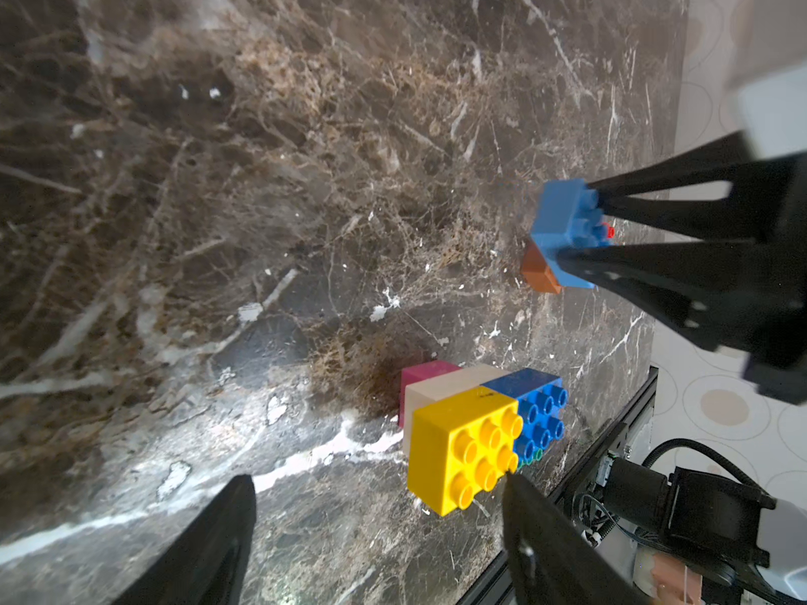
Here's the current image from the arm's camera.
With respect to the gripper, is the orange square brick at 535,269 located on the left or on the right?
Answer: Right
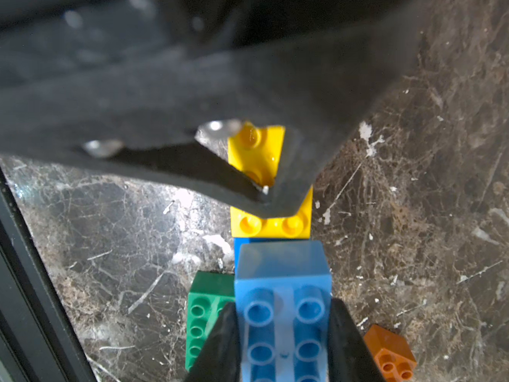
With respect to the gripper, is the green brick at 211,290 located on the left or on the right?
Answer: Left
